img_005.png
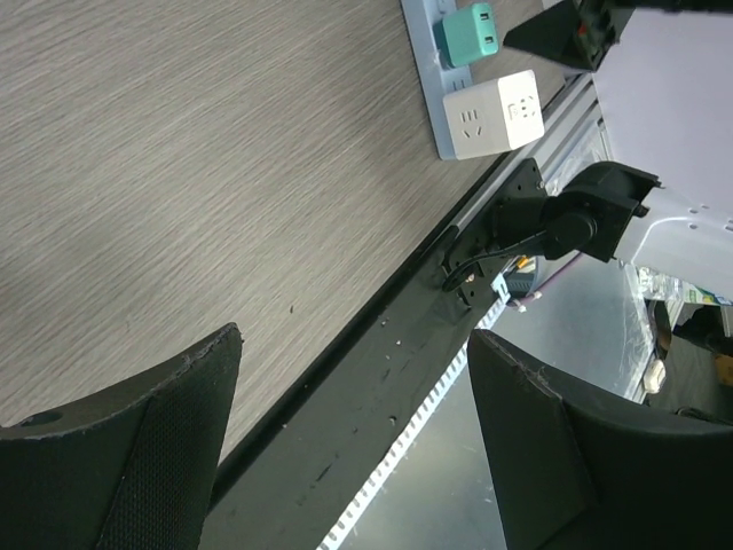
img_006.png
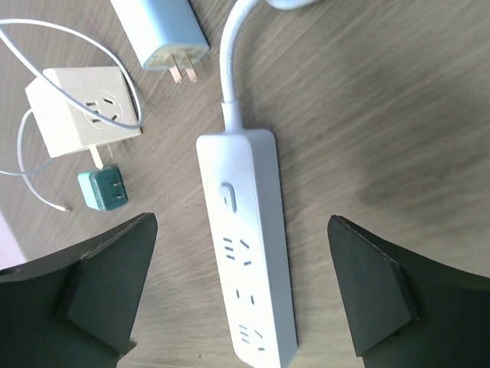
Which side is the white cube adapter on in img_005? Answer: right
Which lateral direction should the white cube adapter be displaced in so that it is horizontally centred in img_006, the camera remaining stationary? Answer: right
